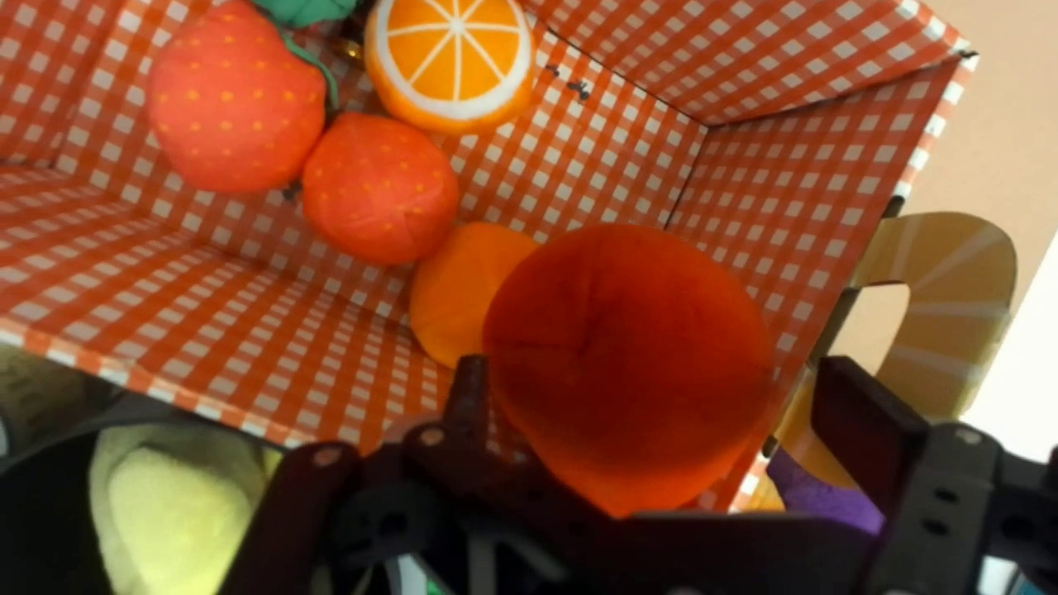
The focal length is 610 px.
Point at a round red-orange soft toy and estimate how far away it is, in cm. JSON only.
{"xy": [380, 199], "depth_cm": 18.1}
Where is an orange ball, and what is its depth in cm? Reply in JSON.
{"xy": [460, 273], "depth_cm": 20.0}
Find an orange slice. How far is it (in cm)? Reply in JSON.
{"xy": [446, 46], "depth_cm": 18.5}
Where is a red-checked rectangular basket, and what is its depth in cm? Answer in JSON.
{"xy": [744, 139], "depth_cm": 23.3}
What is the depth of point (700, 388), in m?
0.142
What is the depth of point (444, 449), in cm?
11.0
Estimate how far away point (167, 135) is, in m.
0.167
